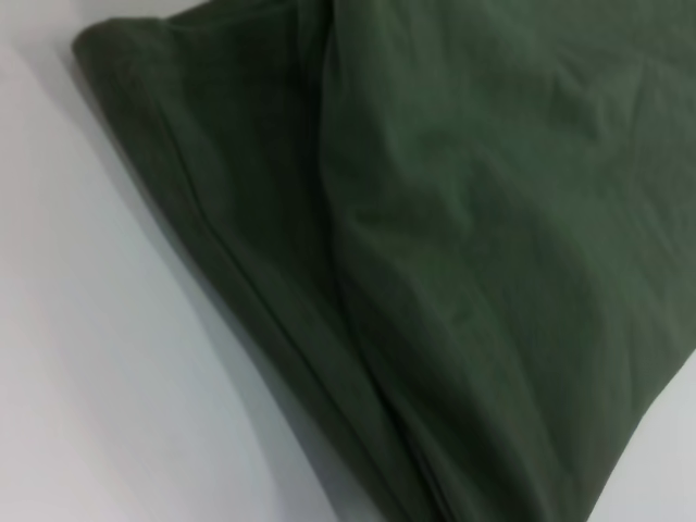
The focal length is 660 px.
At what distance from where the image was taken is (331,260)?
22.6 centimetres

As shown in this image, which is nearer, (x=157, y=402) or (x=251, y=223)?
(x=157, y=402)

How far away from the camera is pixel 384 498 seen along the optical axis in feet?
0.694

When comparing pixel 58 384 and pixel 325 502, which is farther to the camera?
pixel 325 502

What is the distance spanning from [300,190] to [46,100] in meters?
0.083

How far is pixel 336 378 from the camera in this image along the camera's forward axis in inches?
8.28

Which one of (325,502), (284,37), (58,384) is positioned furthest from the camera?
(284,37)

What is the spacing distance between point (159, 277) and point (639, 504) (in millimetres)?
211

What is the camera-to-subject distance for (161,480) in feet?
0.588

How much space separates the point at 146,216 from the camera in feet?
0.658

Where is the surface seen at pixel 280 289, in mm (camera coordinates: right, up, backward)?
(-20, -8, -213)

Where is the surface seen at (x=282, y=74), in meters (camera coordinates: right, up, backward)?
(-0.021, 0.070, -0.242)

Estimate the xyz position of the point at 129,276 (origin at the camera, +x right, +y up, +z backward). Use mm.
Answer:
(-61, -3, -192)

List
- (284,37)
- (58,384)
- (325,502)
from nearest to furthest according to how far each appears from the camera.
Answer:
(58,384)
(325,502)
(284,37)

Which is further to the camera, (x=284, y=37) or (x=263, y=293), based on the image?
(x=284, y=37)

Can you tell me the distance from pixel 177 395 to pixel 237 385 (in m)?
0.019

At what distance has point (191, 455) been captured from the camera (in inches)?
7.31

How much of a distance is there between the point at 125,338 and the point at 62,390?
0.070 ft

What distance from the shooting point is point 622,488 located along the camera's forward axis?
0.268 meters

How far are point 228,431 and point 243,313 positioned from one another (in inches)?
1.40

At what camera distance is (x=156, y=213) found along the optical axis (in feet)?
0.666

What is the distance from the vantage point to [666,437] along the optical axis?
293 millimetres
